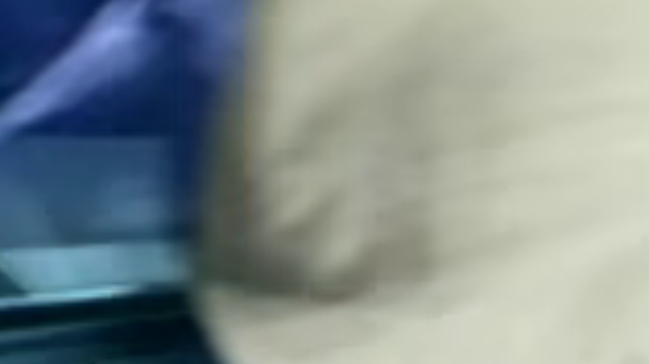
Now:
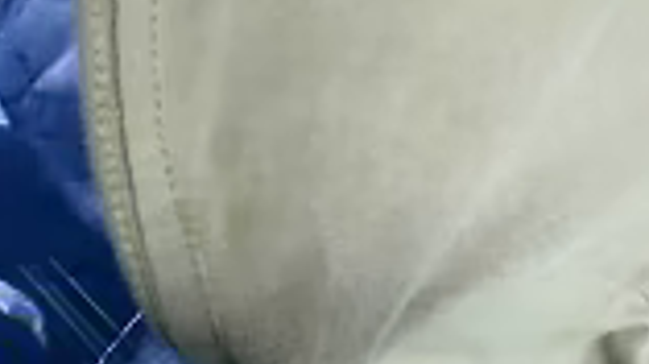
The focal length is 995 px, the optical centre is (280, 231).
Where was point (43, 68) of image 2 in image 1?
out of view
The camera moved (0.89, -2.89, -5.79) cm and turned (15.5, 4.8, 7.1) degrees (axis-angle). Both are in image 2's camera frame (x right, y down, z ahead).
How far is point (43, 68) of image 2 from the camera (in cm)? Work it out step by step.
Same point in image 1: out of view, so can't triangulate
Depth: about 16.1 cm
